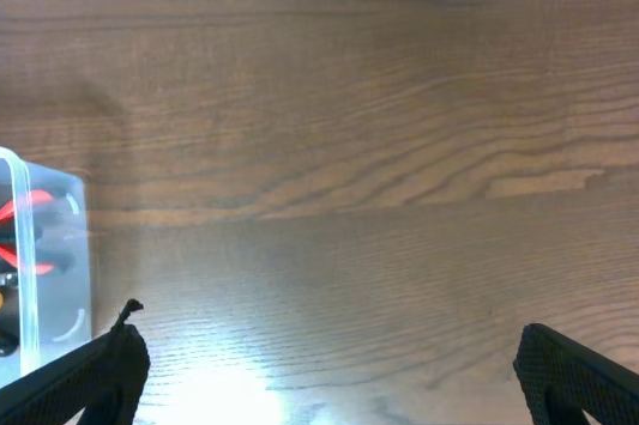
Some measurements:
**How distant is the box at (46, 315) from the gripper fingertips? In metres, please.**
~0.304 m

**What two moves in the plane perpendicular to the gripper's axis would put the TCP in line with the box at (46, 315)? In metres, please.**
left: 0.221 m, then down: 0.126 m

